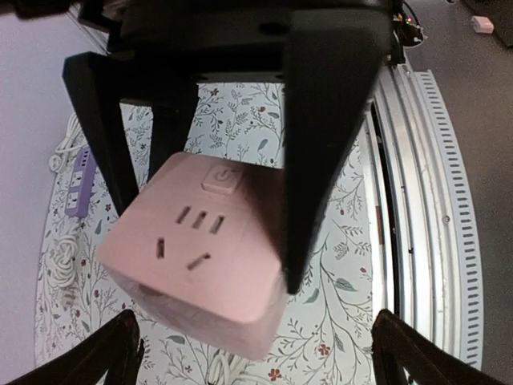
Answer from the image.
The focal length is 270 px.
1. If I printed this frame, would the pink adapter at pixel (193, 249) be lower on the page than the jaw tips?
no
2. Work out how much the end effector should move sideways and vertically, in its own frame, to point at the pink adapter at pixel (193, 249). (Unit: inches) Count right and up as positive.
(-0.8, 1.3)
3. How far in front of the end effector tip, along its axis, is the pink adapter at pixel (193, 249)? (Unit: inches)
0.3
